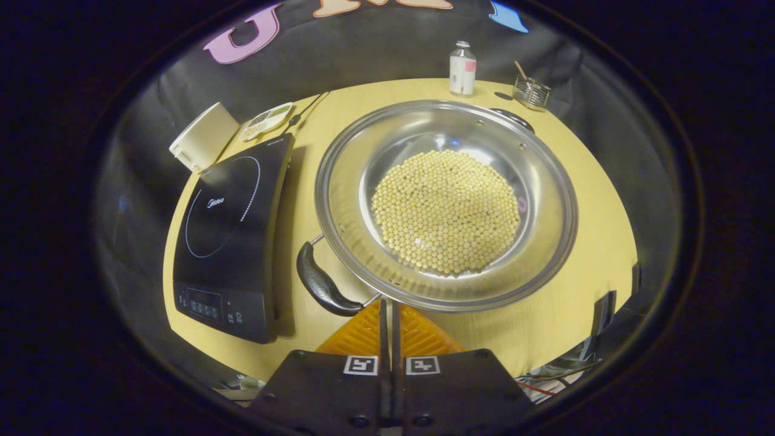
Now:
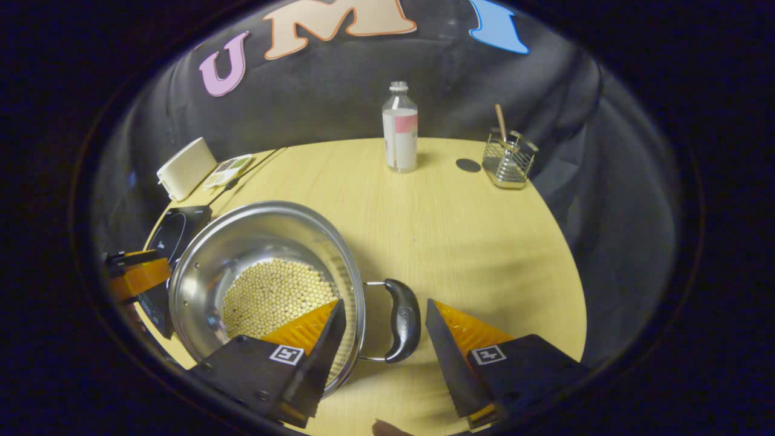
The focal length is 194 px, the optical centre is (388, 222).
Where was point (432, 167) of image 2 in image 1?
[481, 95]
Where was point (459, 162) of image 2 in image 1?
[496, 94]
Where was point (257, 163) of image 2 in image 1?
[306, 107]
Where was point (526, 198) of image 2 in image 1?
[549, 117]
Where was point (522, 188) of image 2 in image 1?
[543, 111]
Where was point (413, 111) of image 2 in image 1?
[473, 59]
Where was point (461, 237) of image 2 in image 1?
hidden
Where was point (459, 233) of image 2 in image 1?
hidden
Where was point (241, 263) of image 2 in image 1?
[388, 161]
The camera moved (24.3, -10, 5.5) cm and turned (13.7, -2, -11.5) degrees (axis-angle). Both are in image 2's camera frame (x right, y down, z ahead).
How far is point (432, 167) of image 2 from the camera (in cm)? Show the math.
Same point in image 1: (481, 95)
Lens distortion: too large to triangulate
Estimated depth ≈ 38.5 cm
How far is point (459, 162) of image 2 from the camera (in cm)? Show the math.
Same point in image 1: (496, 94)
Lens distortion: too large to triangulate
Estimated depth ≈ 39.6 cm
